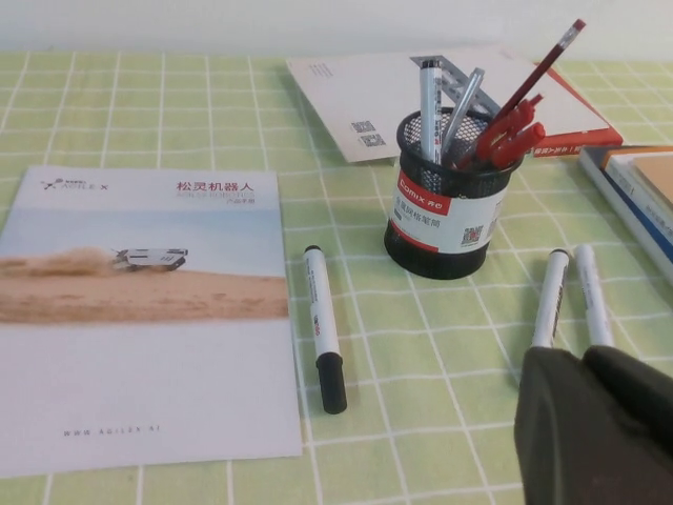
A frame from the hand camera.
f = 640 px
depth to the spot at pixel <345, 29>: 76.3 cm
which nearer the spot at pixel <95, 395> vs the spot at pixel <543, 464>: the spot at pixel <543, 464>
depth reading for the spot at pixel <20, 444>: 36.0 cm
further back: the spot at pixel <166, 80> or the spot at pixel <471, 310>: the spot at pixel <166, 80>
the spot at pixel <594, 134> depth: 64.3 cm
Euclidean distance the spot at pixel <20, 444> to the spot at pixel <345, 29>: 58.6 cm
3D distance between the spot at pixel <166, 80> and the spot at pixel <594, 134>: 45.0 cm
